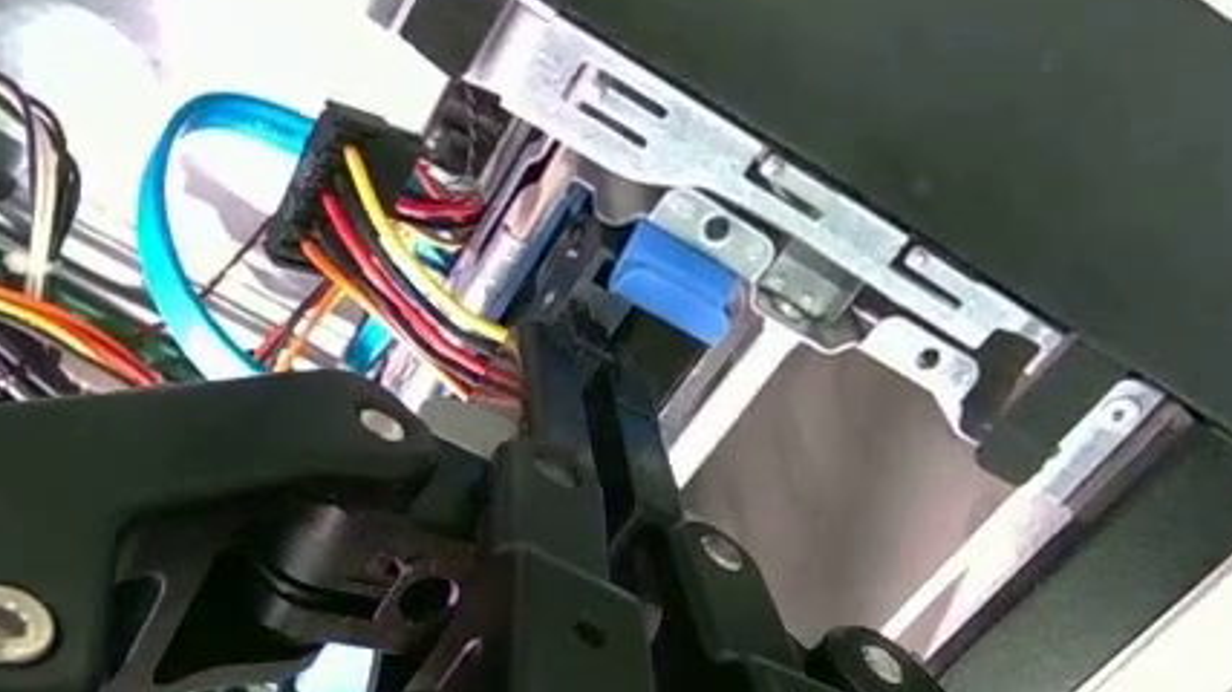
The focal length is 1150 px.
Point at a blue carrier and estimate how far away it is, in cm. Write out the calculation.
Pixel: (673, 286)
Endpoints: (618, 248), (732, 316)
Size in pixels = √((732 − 618)² + (316 − 248)²) = 133 px
Actual size ≈ 1.8 cm
Distance from the camera = focal length × actual size / size in pixels = 1150 × 1.8 / 133 = 15.6 cm
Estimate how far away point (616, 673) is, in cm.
8.9
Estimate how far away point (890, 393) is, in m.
0.246
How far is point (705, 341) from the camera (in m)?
0.163
